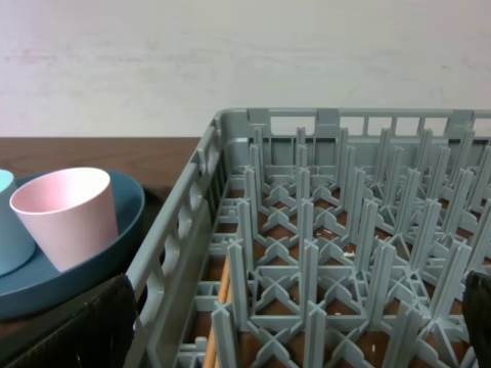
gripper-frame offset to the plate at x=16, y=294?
20.5 cm left, then 10.6 cm down, then 11.4 cm forward
